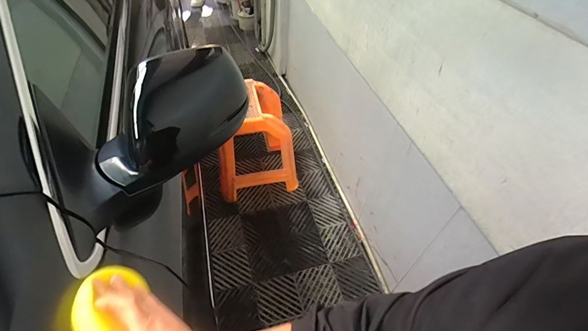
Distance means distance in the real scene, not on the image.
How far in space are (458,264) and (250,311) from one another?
90.1 centimetres

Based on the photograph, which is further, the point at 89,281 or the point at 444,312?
the point at 89,281

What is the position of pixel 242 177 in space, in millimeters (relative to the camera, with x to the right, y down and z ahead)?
(-284, 65, 1722)

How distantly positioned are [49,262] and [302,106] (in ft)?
6.917

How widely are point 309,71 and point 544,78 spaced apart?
1.632 m

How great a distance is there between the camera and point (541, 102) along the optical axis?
0.641 m

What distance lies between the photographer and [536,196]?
2.221 feet

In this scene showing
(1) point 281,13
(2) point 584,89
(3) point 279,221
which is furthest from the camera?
(1) point 281,13

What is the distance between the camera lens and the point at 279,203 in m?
1.799

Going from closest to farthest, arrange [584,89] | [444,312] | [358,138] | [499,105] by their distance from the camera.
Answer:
[444,312] < [584,89] < [499,105] < [358,138]

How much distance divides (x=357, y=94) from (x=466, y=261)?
852mm

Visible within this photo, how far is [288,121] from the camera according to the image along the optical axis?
2.286 m

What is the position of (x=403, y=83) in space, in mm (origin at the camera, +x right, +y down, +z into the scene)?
(415, -311, 1170)

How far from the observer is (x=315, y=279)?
151.3 centimetres

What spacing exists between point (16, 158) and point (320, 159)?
1.738 m

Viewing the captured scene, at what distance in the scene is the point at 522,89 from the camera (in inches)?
27.10

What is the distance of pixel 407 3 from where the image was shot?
102.7 centimetres

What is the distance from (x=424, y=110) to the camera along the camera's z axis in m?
1.033

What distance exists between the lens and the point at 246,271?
152.8 centimetres

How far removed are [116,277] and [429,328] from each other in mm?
385

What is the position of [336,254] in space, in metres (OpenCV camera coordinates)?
(0.219, 0.457, 1.599)

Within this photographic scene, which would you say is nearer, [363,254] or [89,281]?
[89,281]

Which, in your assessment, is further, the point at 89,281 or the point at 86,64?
the point at 86,64
